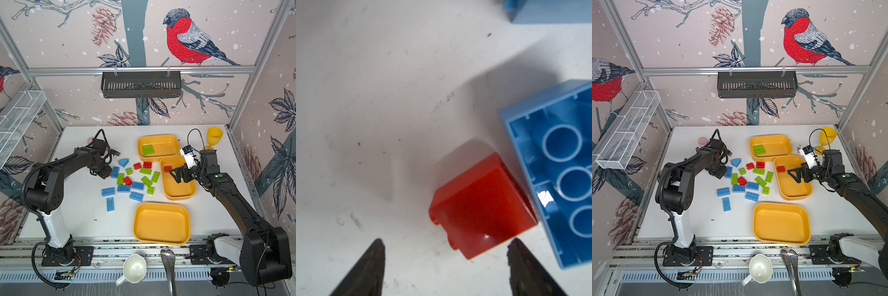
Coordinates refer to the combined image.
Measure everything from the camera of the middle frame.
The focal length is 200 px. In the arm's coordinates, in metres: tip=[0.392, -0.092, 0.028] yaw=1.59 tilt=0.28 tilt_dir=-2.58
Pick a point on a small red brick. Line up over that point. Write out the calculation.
Small red brick: pixel (483, 206)
Where the gripper would land: (445, 240)
Offset right in the image ≈ 0.017 m
Offset up in the image ≈ 0.019 m
Image right, in the arm's axes = (cos(yaw), sin(yaw)) = (cos(1.59), sin(1.59)) = (-0.019, 1.000)
Image up, in the arm's axes = (-sin(yaw), cos(yaw)) = (-1.000, -0.019)
Move = offset right × image right + offset up × image up = 0.017 × (-0.019, 1.000) + 0.019 × (-1.000, -0.019) = (-0.019, 0.017) m
New position = tip + move = (0.392, -0.092) + (-0.019, 0.017) = (0.373, -0.075) m
Length of the move = √((-0.019)² + 0.017²) = 0.025 m
Already lined up (within 0.02 m)? 0.025 ≥ 0.02, so no
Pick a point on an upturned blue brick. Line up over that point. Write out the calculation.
Upturned blue brick: pixel (571, 174)
Where the gripper would land: (445, 240)
Offset right in the image ≈ 0.051 m
Offset up in the image ≈ 0.036 m
Image right, in the arm's axes = (cos(yaw), sin(yaw)) = (cos(1.59), sin(1.59)) = (-0.019, 1.000)
Image up, in the arm's axes = (-sin(yaw), cos(yaw)) = (-1.000, -0.019)
Move = offset right × image right + offset up × image up = 0.051 × (-0.019, 1.000) + 0.036 × (-1.000, -0.019) = (-0.037, 0.050) m
New position = tip + move = (0.392, -0.092) + (-0.037, 0.050) = (0.355, -0.042) m
Length of the move = √((-0.037)² + 0.050²) = 0.062 m
Already lined up (within 0.02 m)? 0.062 ≥ 0.02, so no
